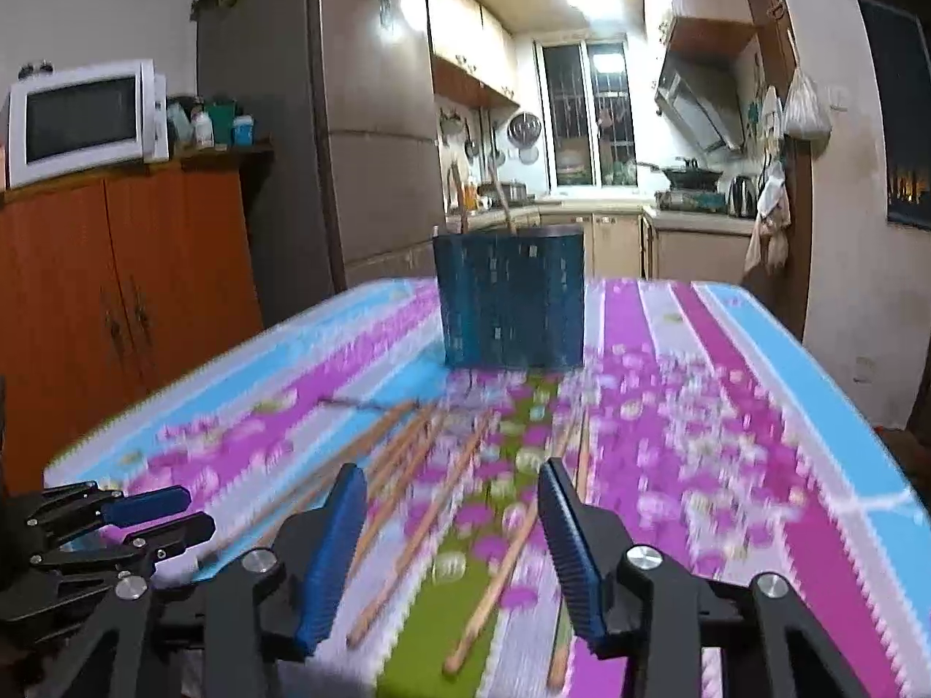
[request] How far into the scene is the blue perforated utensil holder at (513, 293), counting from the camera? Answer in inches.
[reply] Along the camera's viewing axis, the blue perforated utensil holder at (513, 293) is 16.2 in out.
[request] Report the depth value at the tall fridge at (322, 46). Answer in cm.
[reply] From the lens, the tall fridge at (322, 46) is about 88.2 cm away.
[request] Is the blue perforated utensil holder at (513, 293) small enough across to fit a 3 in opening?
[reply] Nope
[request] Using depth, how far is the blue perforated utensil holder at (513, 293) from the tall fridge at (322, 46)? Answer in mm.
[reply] The tall fridge at (322, 46) lies at a distance from the blue perforated utensil holder at (513, 293) of about 954 mm.
